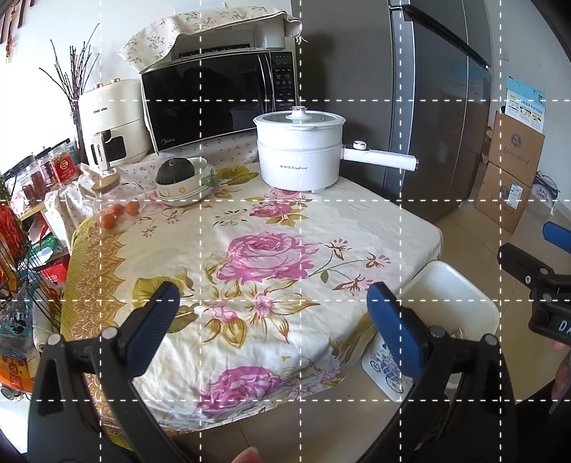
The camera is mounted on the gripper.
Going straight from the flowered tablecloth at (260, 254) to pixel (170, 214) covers 0.28 metres.
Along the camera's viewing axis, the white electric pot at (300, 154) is 0.49 metres out.
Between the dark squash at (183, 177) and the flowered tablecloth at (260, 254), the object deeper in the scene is the dark squash.
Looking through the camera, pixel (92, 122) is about 0.45 metres away.
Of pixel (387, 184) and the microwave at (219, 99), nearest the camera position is the microwave at (219, 99).
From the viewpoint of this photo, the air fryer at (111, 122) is 0.48 metres away.
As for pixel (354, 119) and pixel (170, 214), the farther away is pixel (354, 119).
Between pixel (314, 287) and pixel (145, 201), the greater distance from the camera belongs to pixel (145, 201).
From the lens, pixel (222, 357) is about 0.25 metres away.
